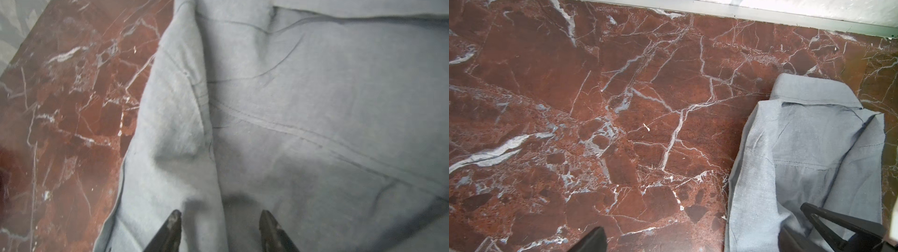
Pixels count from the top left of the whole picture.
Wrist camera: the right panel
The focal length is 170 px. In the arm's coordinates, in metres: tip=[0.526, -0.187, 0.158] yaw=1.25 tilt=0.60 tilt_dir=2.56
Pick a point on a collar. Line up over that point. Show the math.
Collar: pixel (807, 96)
Going straight down, the gripper lands at: (671, 191)
Gap right in the image ≈ 0.193 m
Gap up in the image ≈ 0.123 m
Image right, in the arm's axes = (cos(yaw), sin(yaw)) = (cos(1.25), sin(1.25)) = (0.315, 0.949)
Image up, in the arm's axes = (-sin(yaw), cos(yaw)) = (-0.949, 0.315)
Move = gap right × image right + gap up × image up = 0.193 × (0.315, 0.949) + 0.123 × (-0.949, 0.315) = (-0.056, 0.222) m
Goal = tip + move = (0.526, -0.187) + (-0.056, 0.222) = (0.470, 0.035) m
Length of the move = √((-0.056)² + 0.222²) = 0.229 m
Lined up to begin with (within 0.02 m)? 0.229 ≥ 0.02, so no
